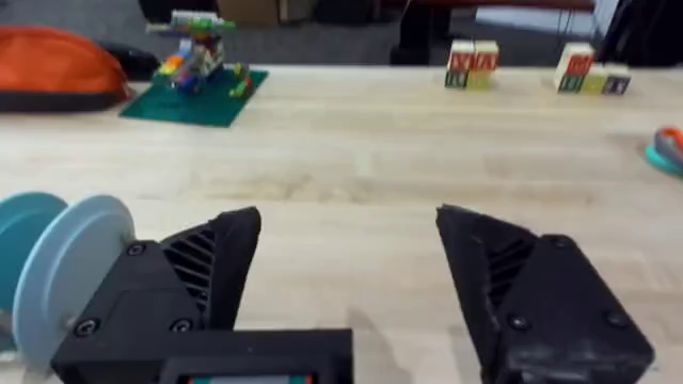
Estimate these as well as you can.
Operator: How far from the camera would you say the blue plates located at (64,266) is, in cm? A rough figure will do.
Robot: Estimated at 23 cm.
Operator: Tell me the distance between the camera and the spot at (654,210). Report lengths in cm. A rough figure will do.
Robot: I'd say 38 cm.
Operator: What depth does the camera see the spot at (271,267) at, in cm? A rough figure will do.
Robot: Close to 34 cm.
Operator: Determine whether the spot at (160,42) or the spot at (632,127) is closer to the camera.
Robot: Pretty sure it's the spot at (632,127).
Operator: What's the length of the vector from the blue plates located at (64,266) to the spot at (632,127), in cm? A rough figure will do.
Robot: That's roughly 60 cm.
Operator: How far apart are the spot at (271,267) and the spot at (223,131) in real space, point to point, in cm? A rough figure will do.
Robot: Looks like 23 cm.
